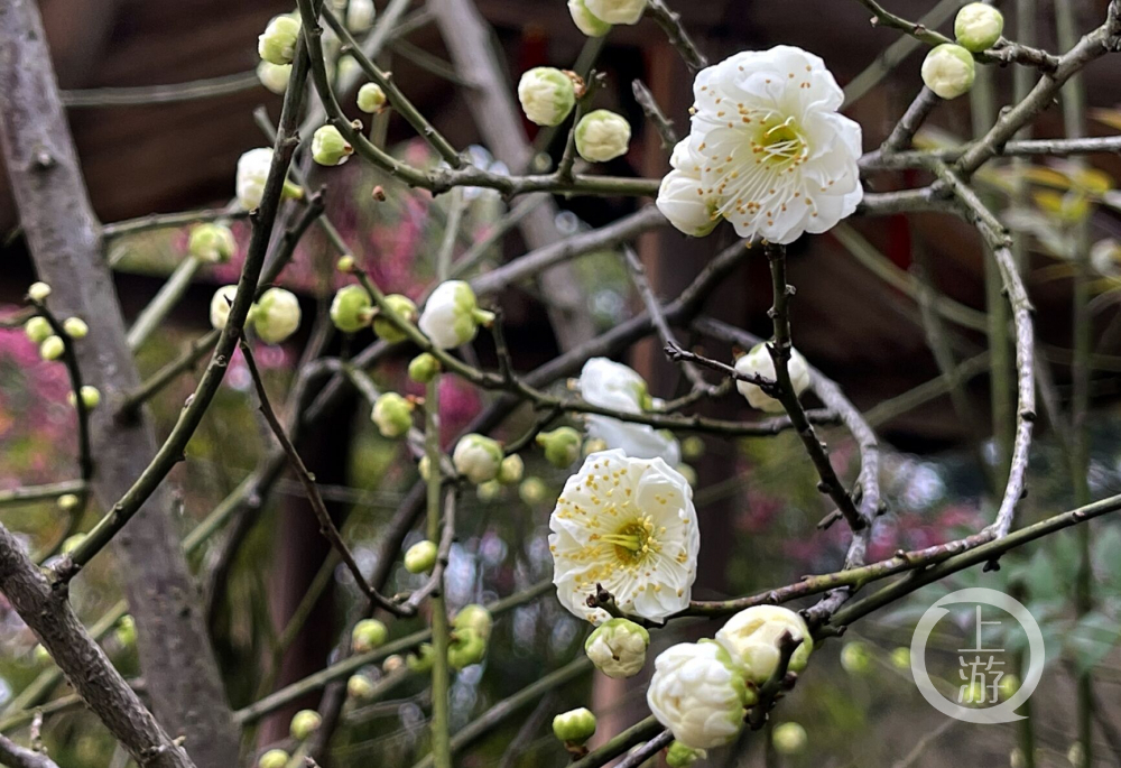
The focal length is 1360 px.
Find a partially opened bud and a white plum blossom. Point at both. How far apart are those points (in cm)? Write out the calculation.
Partially opened bud: at (452, 315), depth ≈ 23.1 cm
White plum blossom: at (770, 146), depth ≈ 18.7 cm
Gap in the image plane ≈ 5.2 cm
Depth gap = 23.1 - 18.7 = 4.4 cm
Distance = sqrt(gap in the image plane^2 + depth gap^2) = sqrt(5.2^2 + 4.4^2) = 6.8 cm
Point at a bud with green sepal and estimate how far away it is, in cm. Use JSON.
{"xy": [618, 648], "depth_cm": 17.0}
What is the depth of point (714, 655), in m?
0.157
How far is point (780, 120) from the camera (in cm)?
18.4
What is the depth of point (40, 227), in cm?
27.3
